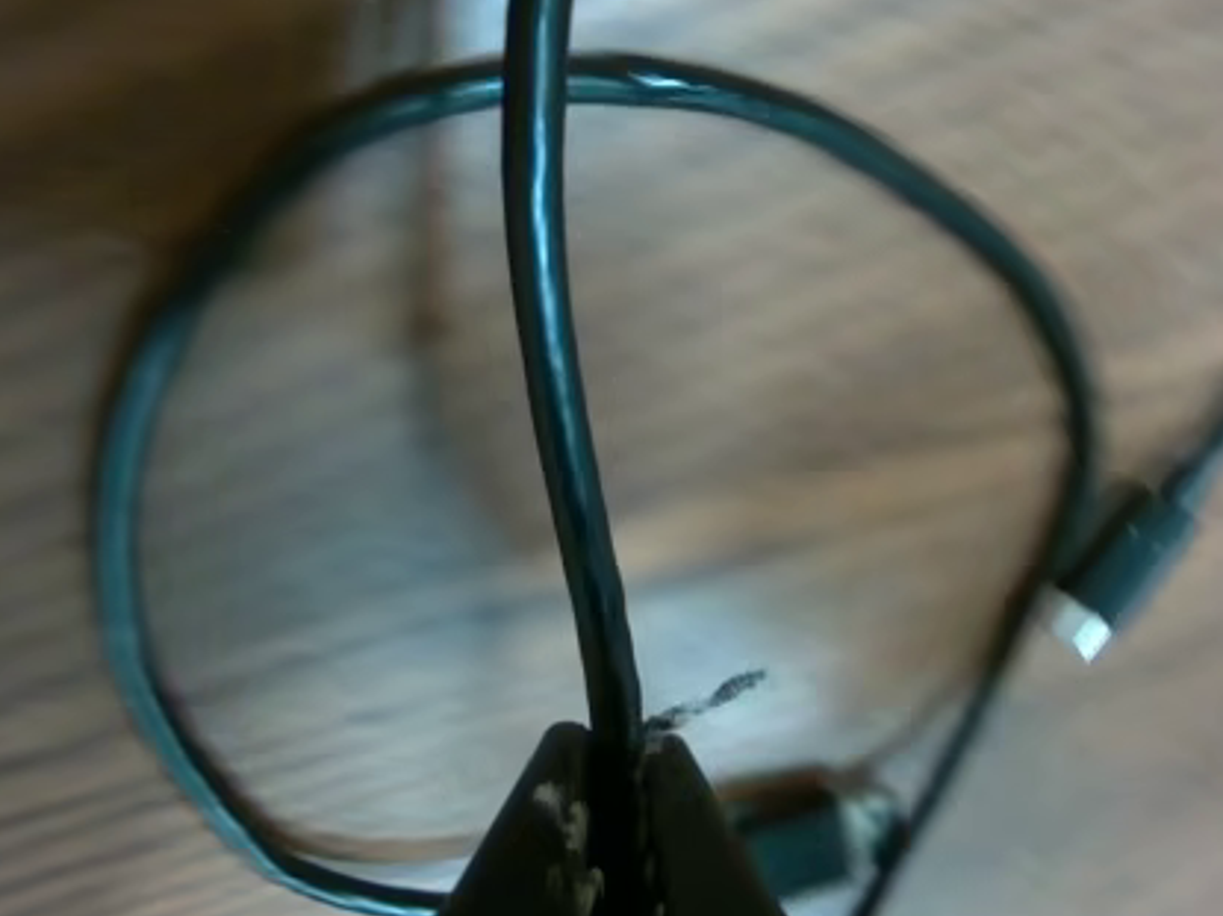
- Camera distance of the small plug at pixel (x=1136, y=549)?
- Around 6.5 in
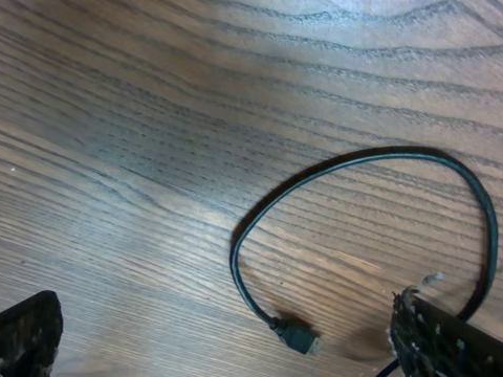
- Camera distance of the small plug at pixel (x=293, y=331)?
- Around 8.6 in
